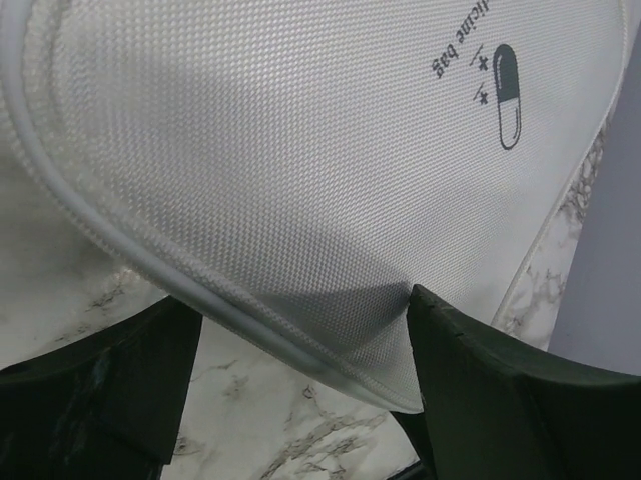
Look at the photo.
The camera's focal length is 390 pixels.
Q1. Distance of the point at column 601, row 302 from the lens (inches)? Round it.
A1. about 23 in

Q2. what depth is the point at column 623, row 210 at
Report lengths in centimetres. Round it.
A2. about 55 cm

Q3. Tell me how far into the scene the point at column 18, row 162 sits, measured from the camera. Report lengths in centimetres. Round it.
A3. about 14 cm

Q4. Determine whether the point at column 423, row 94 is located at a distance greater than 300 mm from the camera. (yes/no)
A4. no

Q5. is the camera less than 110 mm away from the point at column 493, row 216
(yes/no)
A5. no

